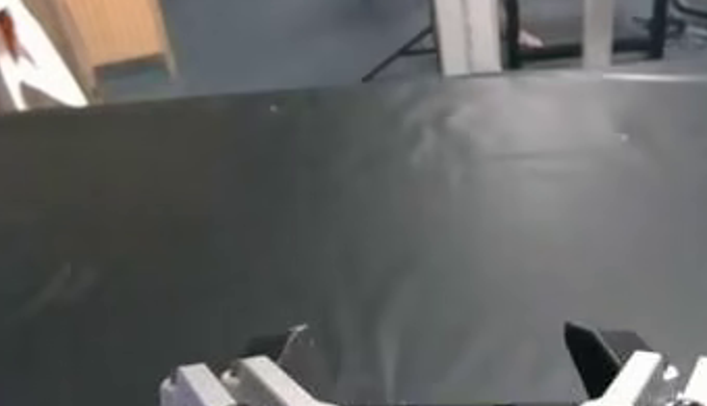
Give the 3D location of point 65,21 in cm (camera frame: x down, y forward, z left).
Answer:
(-58.9, 227.8, 93.0)

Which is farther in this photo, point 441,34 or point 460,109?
point 441,34

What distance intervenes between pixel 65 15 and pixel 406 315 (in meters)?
2.239

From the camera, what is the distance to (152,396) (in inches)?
13.85

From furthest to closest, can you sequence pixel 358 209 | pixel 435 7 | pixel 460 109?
1. pixel 435 7
2. pixel 460 109
3. pixel 358 209

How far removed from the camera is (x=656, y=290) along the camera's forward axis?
354mm

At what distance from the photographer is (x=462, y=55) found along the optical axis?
4.312ft

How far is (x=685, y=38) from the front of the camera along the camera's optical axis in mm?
2454

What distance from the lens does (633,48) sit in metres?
2.347

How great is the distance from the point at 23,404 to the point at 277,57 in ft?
8.732

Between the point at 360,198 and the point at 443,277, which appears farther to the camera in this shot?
the point at 360,198

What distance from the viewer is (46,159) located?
0.578 meters

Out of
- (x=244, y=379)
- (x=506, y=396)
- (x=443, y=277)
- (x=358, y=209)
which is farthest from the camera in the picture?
(x=358, y=209)

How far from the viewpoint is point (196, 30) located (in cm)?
334.5

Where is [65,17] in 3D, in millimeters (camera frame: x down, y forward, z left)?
(-603, 2278, 930)

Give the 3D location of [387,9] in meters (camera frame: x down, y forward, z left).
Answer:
(-0.921, 3.230, -0.169)

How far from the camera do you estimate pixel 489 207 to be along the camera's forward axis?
0.436m

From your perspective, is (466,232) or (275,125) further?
(275,125)

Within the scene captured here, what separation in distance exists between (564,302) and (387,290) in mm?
97

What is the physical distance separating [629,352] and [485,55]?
1.184 meters

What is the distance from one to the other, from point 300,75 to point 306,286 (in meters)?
2.410

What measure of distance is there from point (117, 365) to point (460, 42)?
1.060m

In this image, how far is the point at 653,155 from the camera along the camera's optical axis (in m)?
0.454
